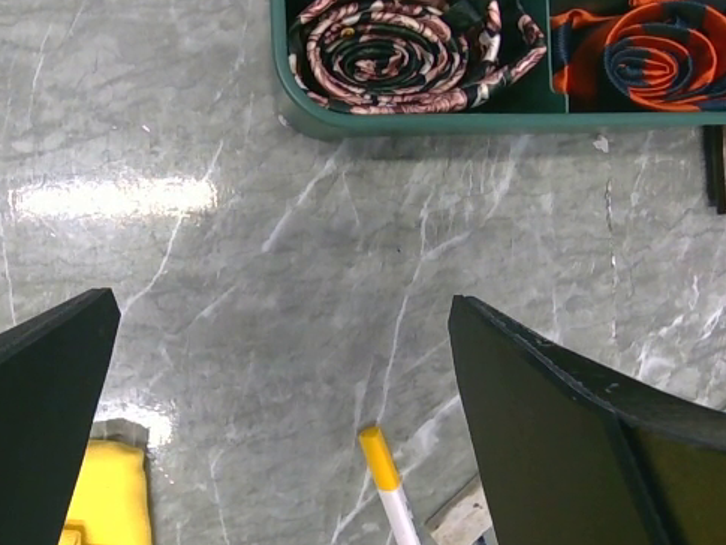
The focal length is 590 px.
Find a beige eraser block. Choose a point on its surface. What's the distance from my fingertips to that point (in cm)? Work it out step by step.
Where the fingertips would meet: pixel (281, 305), depth ≈ 14.9 cm
Beige eraser block: pixel (461, 523), depth ≈ 30.3 cm
Forward = object depth - fingertip depth = 30.3 - 14.9 = 15.4 cm
Right of the fingertips ≈ 8.8 cm
Down from the fingertips ≈ 13.2 cm
Distance = sqrt(forward^2 + right^2 + down^2) = sqrt(15.4^2 + 8.8^2 + 13.2^2) = 22.1 cm
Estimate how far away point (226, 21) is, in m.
0.29
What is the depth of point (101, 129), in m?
0.28
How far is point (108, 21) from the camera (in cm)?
28.2
